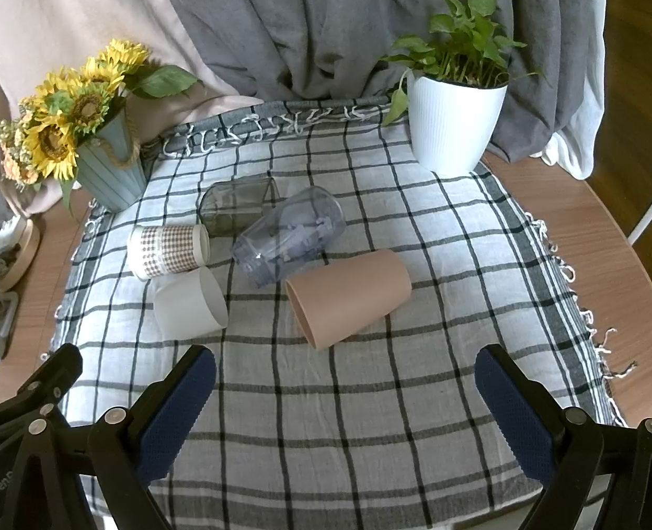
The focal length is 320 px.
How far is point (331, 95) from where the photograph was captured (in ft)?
1.76

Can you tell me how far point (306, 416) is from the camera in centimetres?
28.1

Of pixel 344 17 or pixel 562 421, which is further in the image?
pixel 344 17

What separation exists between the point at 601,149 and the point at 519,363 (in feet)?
1.34

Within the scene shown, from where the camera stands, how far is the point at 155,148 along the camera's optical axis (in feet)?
1.78

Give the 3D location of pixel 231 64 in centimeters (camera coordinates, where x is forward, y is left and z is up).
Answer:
(50.6, 18.6, 37.7)

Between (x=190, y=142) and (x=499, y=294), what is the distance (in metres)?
0.58

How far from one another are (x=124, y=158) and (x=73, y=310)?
0.826 ft

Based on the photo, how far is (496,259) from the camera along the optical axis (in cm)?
35.6

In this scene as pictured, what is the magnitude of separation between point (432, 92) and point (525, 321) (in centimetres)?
29.7

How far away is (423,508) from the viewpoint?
0.22 meters

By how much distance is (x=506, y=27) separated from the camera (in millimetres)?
316

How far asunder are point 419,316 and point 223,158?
0.42 metres

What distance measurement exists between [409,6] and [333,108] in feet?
0.77

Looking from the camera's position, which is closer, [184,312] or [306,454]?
[306,454]

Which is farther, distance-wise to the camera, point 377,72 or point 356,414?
point 377,72

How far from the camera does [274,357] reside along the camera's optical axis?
32.0cm

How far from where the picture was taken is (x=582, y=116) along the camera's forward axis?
1.216 ft

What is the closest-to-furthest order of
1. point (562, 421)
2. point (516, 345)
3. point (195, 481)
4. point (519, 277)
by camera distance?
point (562, 421)
point (195, 481)
point (516, 345)
point (519, 277)

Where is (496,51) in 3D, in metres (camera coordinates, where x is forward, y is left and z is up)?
(0.280, -0.200, 0.254)

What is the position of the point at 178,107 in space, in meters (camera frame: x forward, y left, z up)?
(0.510, 0.285, 0.293)

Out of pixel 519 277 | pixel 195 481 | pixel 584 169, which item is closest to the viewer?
pixel 195 481

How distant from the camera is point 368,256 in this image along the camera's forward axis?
1.028 feet
